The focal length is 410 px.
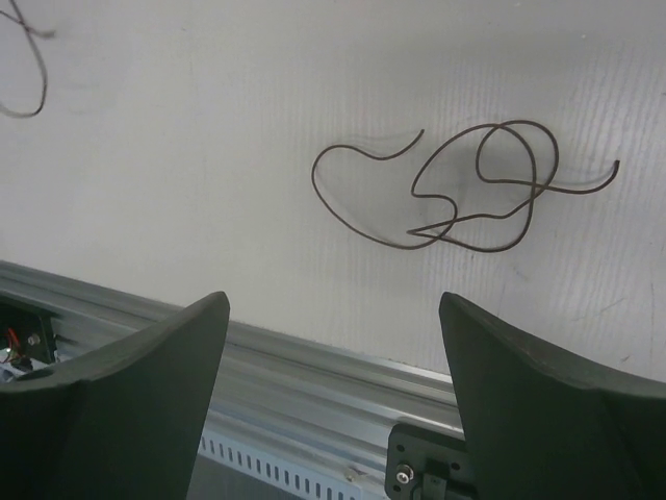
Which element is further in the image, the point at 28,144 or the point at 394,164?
the point at 28,144

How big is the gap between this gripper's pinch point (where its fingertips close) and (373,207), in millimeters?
130

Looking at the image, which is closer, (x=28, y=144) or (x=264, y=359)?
(x=264, y=359)

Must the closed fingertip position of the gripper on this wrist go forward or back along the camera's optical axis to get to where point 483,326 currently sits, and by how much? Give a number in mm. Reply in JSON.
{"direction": "back", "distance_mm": 44}

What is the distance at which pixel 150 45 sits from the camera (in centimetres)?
30.3

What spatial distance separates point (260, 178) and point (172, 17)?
13.1 cm

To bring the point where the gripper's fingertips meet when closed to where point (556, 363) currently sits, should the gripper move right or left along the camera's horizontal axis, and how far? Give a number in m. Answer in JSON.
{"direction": "right", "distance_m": 0.046}

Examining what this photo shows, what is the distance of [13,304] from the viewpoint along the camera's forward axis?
1.563ft

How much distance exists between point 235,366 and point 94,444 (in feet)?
1.013

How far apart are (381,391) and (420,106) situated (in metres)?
0.204

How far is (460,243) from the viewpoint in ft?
0.822

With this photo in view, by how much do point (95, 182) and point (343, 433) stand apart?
316mm

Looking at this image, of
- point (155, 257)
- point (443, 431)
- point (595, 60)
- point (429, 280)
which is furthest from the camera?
point (155, 257)

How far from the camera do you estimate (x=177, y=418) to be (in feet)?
0.338

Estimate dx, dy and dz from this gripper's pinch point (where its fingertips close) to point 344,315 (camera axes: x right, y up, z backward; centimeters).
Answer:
(0.9, -2.6, -15.2)

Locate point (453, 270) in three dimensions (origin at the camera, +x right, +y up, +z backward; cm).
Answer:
(7.6, -0.9, -25.8)

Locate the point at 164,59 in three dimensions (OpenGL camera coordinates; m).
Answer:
(-0.127, 0.146, -0.301)

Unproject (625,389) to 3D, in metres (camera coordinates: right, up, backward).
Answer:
(0.045, -0.021, -0.062)

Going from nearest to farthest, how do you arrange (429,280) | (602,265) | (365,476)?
(602,265)
(429,280)
(365,476)

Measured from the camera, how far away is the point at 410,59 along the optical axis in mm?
232

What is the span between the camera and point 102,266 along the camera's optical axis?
40.3cm

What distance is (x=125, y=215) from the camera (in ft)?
1.206

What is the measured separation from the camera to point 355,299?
294 mm

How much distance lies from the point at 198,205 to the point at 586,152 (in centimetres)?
27.0

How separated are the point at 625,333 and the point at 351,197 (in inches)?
7.10

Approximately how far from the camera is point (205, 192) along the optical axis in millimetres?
321

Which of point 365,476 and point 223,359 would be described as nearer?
point 365,476
